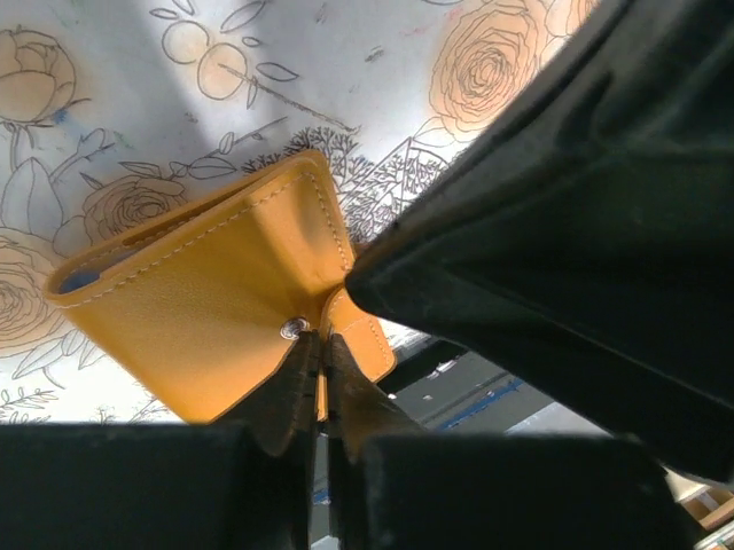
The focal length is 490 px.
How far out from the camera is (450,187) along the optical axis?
87 mm

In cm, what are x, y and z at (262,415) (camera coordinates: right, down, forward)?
(-1.8, 2.4, 8.2)

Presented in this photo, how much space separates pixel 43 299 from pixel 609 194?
13.1cm

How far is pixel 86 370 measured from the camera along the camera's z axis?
14.4 cm

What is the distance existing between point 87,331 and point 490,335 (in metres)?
0.096

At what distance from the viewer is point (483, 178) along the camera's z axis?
7.6 centimetres

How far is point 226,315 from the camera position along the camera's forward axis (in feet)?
0.448

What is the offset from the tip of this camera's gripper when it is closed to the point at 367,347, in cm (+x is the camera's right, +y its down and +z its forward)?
(1.4, 0.5, 2.5)

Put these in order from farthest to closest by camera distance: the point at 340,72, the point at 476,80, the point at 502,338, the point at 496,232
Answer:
the point at 476,80, the point at 340,72, the point at 502,338, the point at 496,232

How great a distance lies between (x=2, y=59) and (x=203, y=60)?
0.126 feet

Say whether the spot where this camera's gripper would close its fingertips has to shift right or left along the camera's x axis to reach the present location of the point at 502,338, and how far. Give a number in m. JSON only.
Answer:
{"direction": "right", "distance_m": 0.042}

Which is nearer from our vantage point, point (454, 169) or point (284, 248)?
point (454, 169)

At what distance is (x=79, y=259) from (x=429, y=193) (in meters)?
0.086

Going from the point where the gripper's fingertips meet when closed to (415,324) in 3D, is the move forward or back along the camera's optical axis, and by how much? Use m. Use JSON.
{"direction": "back", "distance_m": 0.035}

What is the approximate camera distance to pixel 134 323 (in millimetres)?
121

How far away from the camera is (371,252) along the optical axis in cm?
11.0

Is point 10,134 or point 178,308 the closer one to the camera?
point 10,134

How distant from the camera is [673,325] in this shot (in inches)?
2.89

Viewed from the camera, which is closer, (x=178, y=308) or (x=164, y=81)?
(x=164, y=81)

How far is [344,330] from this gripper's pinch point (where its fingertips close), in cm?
1.5

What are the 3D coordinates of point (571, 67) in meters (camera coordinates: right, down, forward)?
(0.027, -0.027, 0.067)

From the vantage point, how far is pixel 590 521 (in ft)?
0.102

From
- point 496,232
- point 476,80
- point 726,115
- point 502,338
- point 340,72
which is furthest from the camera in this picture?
point 476,80

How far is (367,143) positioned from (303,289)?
0.151ft

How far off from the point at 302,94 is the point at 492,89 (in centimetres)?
6.2

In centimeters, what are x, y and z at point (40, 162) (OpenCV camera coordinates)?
(-7.2, -2.5, 10.3)

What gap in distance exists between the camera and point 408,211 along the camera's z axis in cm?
10.2
